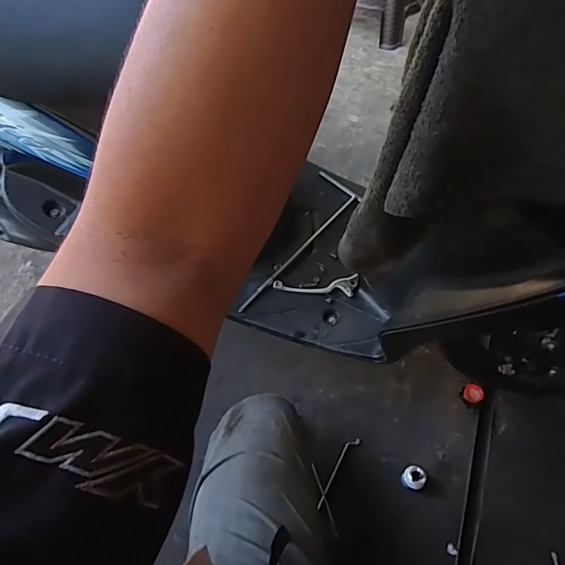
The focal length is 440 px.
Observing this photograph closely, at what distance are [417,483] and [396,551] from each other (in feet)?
0.46

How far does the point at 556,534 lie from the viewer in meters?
0.87

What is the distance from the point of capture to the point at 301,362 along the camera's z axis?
106.2cm

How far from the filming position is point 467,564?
0.83 metres

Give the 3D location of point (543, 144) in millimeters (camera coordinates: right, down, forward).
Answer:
(184, -97, 310)

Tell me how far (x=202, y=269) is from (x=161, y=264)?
19 millimetres

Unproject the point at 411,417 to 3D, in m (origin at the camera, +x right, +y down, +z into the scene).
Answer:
(0.283, 0.298, 0.969)

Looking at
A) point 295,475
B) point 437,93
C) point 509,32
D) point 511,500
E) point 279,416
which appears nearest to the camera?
point 509,32

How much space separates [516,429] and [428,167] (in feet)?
2.73

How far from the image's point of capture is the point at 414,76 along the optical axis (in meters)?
0.32

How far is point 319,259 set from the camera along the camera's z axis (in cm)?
89.4

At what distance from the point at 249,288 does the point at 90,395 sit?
0.70 m

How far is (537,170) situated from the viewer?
0.33 m

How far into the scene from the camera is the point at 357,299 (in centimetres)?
84.9

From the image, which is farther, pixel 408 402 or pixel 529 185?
pixel 408 402

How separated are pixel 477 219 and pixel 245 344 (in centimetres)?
67.7

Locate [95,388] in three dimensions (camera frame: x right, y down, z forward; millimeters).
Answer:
(-67, 38, 157)

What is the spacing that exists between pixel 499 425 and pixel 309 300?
1.695ft

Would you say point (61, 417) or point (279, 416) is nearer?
point (61, 417)

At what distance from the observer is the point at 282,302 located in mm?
837

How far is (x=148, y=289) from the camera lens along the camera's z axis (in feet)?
0.58

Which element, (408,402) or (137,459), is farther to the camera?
(408,402)

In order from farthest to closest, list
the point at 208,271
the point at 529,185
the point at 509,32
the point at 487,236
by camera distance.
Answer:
1. the point at 487,236
2. the point at 529,185
3. the point at 509,32
4. the point at 208,271
